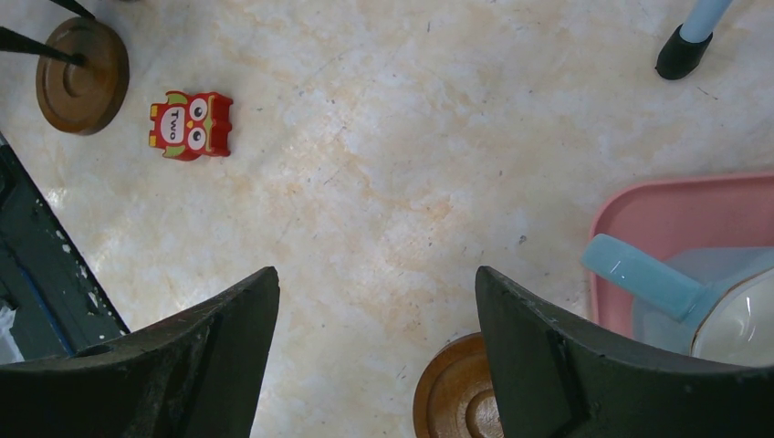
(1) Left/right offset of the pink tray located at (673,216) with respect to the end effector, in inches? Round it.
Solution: 7 in right or so.
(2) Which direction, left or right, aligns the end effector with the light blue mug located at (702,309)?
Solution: Looks like right.
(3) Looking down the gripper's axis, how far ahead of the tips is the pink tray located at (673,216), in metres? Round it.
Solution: Around 0.06 m to go.
